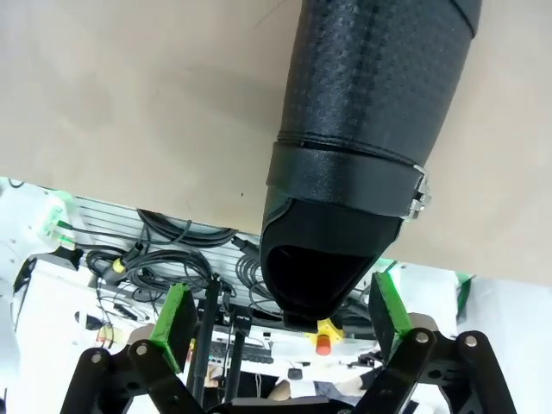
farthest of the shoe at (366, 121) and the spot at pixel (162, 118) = the spot at pixel (162, 118)
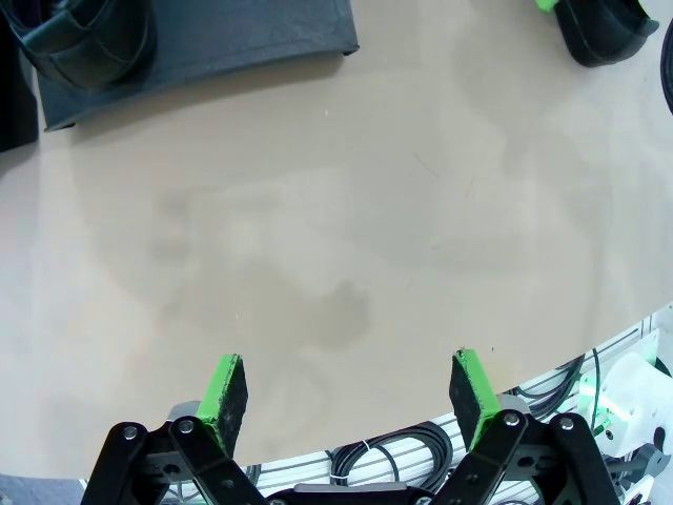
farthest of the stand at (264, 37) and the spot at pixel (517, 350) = the spot at pixel (517, 350)
